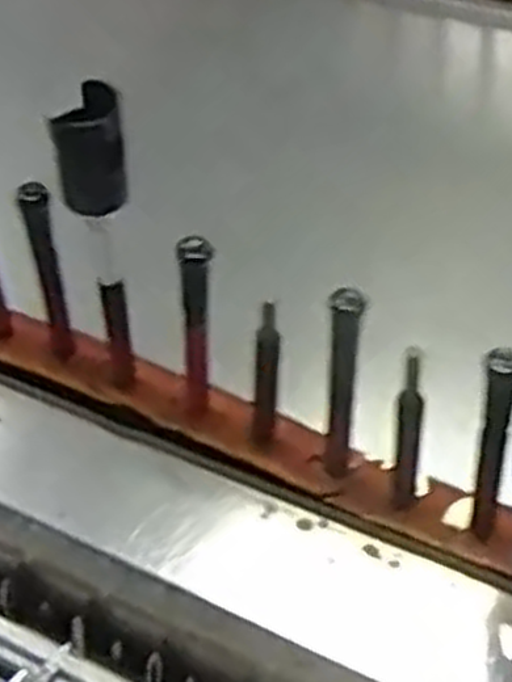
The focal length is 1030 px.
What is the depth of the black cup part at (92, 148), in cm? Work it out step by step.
Edge pixels: (84, 81), (102, 217)
Actual span ~ 7.7 cm
Apparent span = sqrt((102 - 84)**2 + (217 - 81)**2) = 137 px
Distance from the camera = focal length * actual span / apparent span = 1030 * 7.7 / 137 = 57.9 cm
